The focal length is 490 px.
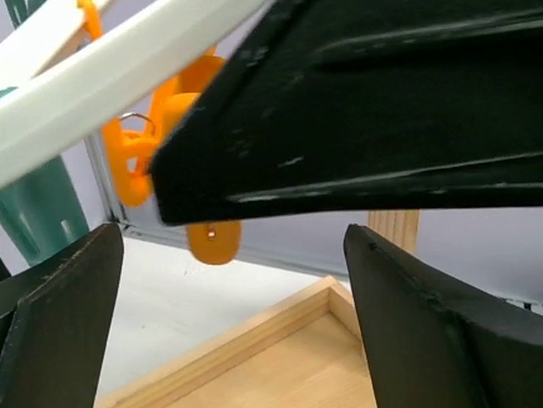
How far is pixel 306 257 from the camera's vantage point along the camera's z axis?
77.7cm

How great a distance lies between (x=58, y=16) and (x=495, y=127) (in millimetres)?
138

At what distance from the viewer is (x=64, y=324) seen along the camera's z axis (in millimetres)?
101

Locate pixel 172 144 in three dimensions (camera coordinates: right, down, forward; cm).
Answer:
(-1.6, -1.0, 7.8)

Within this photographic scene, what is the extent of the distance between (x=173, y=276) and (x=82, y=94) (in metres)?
0.65

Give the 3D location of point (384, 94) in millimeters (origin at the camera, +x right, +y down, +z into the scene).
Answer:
(17, -16, 72)

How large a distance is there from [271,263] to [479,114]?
2.287 ft

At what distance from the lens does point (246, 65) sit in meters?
0.07

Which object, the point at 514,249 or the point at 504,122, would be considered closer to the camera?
the point at 504,122

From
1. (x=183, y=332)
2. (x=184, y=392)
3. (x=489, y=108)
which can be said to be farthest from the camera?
(x=183, y=332)

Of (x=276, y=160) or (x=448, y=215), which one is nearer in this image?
(x=276, y=160)

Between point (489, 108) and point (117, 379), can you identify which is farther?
point (117, 379)

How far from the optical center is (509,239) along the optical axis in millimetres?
660

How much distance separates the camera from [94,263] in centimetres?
12.1

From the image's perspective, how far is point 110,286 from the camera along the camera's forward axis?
0.14 meters

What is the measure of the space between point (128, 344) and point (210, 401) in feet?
0.48

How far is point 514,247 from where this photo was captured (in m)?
0.67

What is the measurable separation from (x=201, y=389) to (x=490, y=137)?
545mm

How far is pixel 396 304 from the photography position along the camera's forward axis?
0.11 meters

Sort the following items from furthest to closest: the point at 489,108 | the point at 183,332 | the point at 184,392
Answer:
1. the point at 183,332
2. the point at 184,392
3. the point at 489,108

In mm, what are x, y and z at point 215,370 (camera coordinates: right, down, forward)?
(-66, 191, 569)

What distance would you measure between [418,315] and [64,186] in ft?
0.30

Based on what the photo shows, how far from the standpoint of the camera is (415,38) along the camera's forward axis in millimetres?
69
